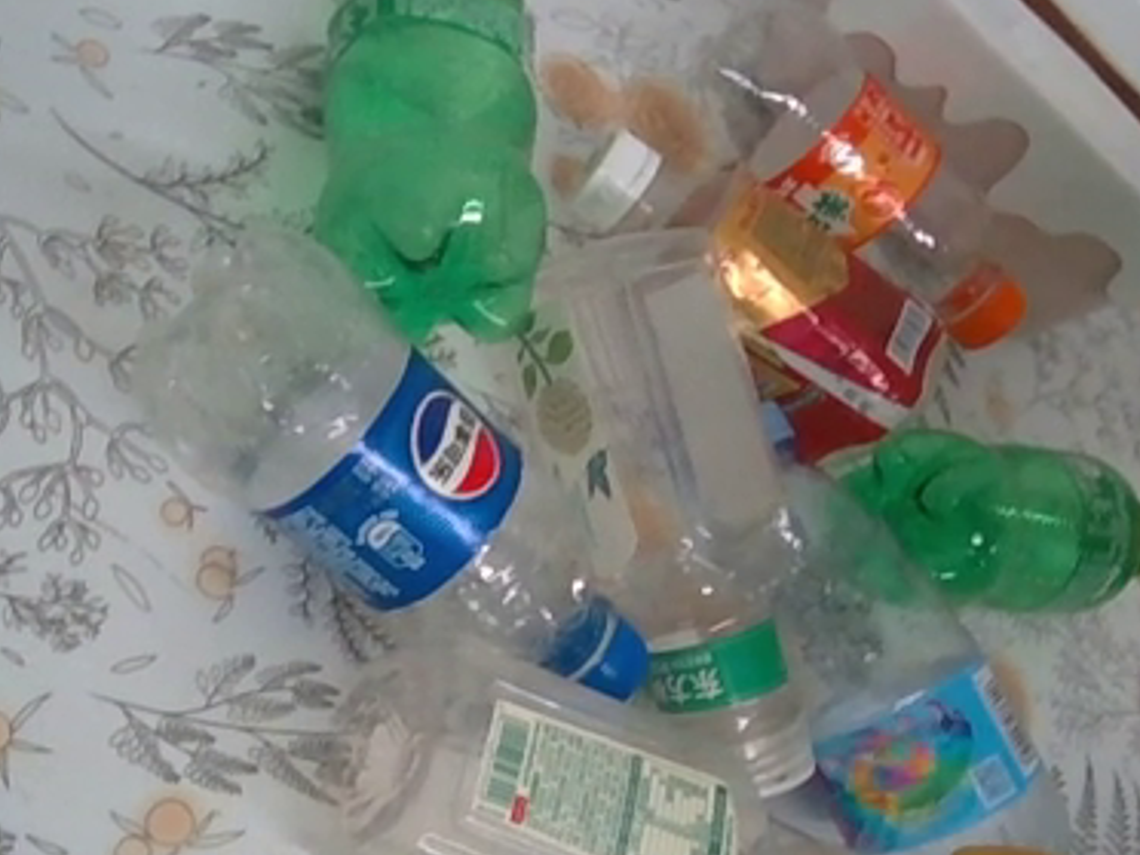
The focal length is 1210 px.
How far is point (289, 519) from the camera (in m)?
0.286
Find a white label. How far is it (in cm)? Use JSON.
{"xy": [635, 816], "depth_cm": 28.3}
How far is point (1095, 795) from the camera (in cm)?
47.0
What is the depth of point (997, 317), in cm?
45.8
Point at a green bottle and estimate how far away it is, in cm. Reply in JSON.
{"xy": [433, 203], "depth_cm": 30.2}
